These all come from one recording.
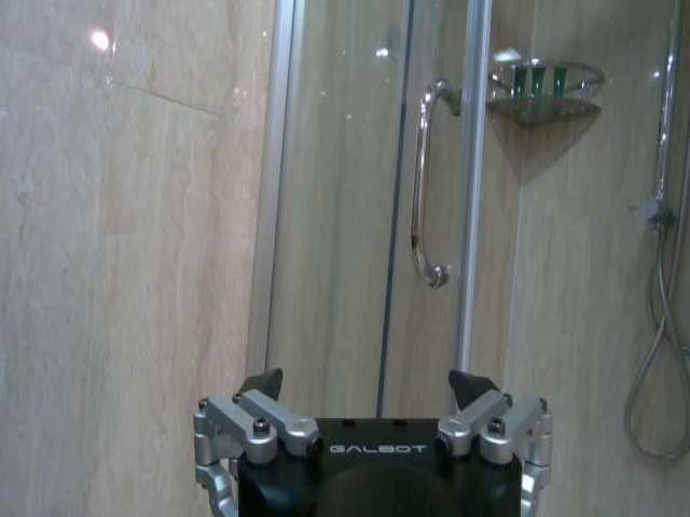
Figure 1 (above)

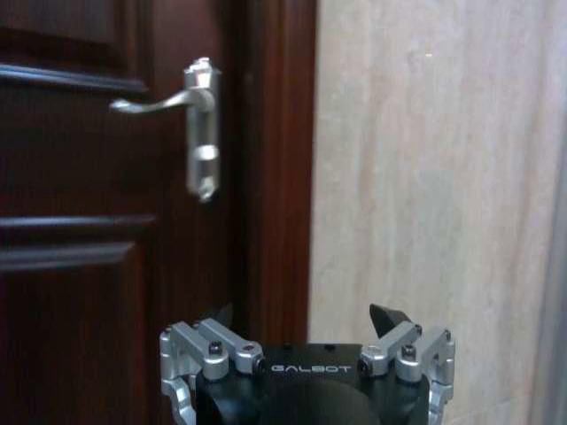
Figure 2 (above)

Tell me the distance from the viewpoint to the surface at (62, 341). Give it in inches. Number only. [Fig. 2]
15.7
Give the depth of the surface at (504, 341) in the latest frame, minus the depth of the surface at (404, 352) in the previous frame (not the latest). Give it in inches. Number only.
6.0
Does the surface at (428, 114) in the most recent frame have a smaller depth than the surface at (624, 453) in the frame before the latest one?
yes
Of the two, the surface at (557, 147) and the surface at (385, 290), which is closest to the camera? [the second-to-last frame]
surface at (385, 290)
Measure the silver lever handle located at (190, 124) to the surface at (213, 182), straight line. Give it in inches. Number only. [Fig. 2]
2.7
